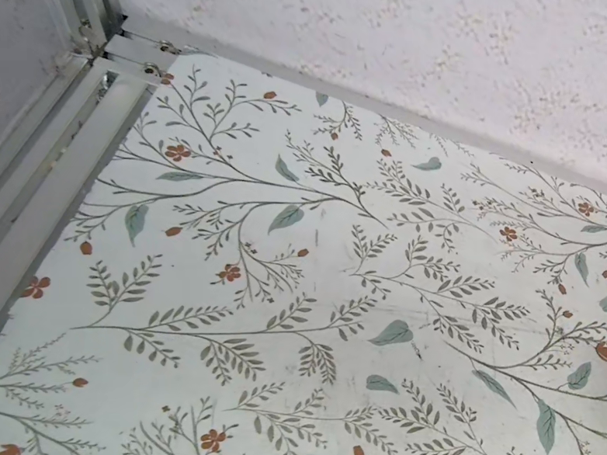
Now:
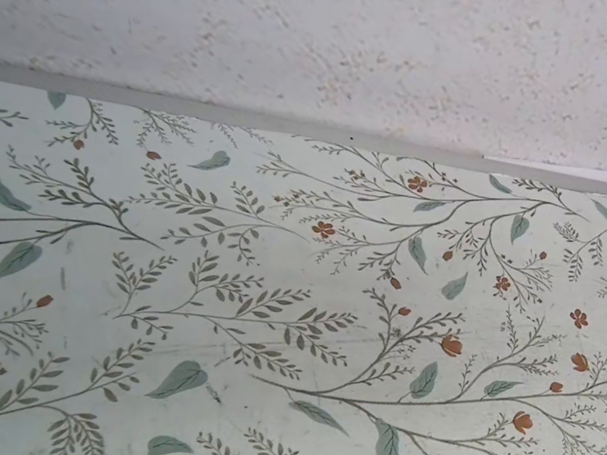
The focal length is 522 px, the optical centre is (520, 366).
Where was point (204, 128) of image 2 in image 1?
[424, 137]
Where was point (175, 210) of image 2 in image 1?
[399, 199]
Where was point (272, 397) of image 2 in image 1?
[459, 363]
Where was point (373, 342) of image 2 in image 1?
[541, 335]
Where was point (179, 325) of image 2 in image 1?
[395, 291]
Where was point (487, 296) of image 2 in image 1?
out of view
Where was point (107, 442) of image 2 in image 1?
[338, 371]
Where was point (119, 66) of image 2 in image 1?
[369, 79]
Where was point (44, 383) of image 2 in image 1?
[298, 315]
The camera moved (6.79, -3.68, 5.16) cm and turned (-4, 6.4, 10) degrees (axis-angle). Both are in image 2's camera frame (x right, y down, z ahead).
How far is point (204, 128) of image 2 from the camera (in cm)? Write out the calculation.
In image 1: (424, 137)
Lens distortion: small, but non-square pixels can throw off triangulation
Depth ~ 40.5 cm
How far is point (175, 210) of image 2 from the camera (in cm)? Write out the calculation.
In image 1: (399, 199)
Lens distortion: small, but non-square pixels can throw off triangulation
Depth ~ 36.8 cm
